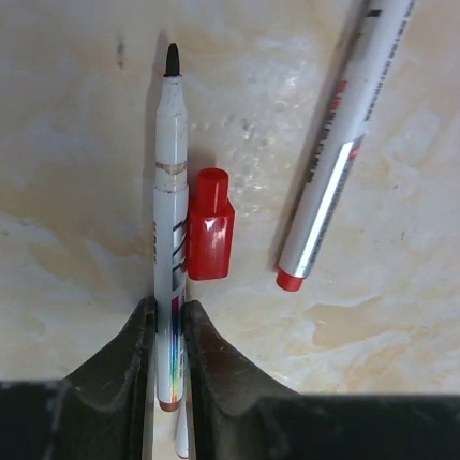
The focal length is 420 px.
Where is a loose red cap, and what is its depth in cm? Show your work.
Position in the image: (208, 225)
Endpoints: (189, 223), (233, 226)
Size in the image = sqrt((233 - 189)**2 + (226 - 223)**2) = 44 px
Actual size ~ 1.3 cm
Depth = focal length * actual size / size in the image = 420 * 1.3 / 44 = 12.4 cm
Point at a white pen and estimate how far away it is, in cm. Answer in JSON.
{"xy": [166, 214], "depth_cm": 11.9}
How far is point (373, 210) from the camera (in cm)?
13.9
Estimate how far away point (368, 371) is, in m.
0.194
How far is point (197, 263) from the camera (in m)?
0.130
